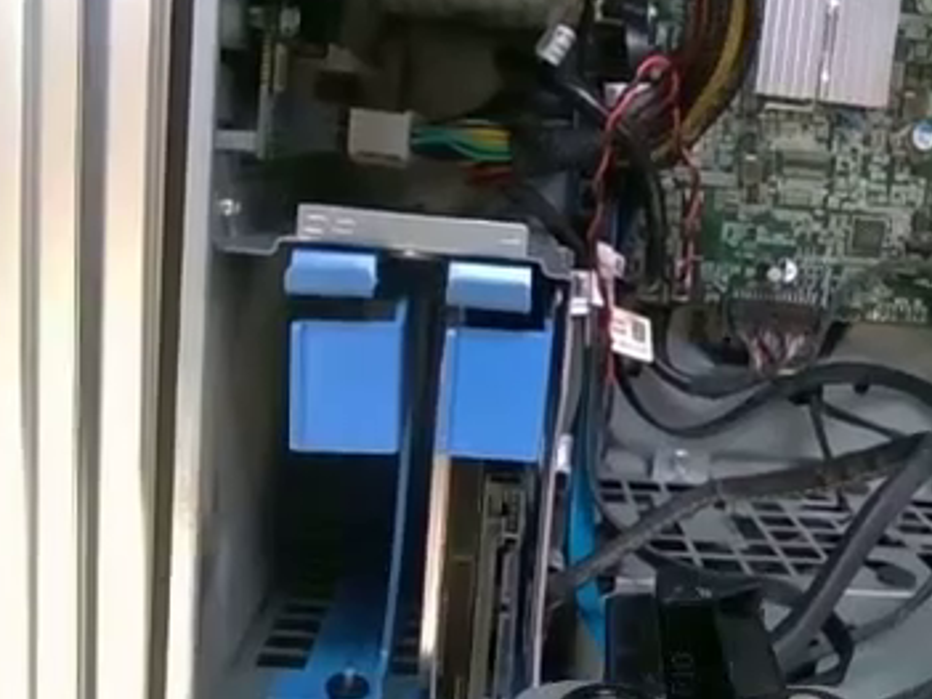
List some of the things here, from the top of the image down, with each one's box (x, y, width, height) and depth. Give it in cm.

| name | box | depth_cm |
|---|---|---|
| multicolored wire bundle | [412, 117, 100, 48] | 26.9 |
| black cable | [499, 181, 90, 87] | 27.7 |
| black cable | [550, 441, 361, 157] | 36.6 |

